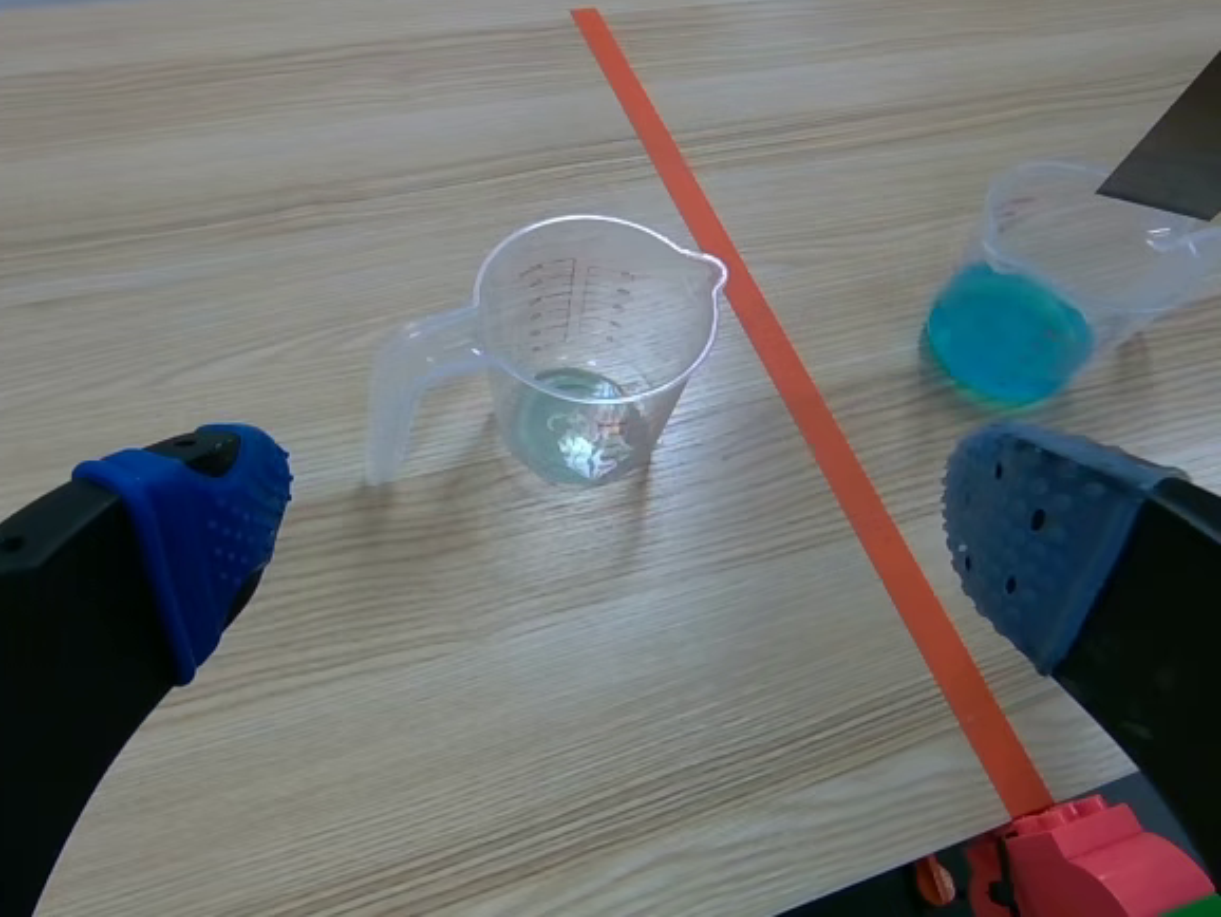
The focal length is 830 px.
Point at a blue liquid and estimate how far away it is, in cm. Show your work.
Position in the image: (1006, 337)
Endpoints: (937, 298), (1072, 373)
Apparent size = sqrt((1072 - 937)^2 + (373 - 298)^2) = 154 px
Actual size: about 7.0 cm
Depth = focal length * actual size / apparent size = 830 * 7.0 / 154 = 37.7 cm
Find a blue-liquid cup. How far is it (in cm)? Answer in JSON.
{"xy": [1078, 263], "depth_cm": 41.7}
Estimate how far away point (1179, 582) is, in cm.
7.2
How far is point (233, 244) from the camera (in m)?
0.433
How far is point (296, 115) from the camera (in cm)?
49.0
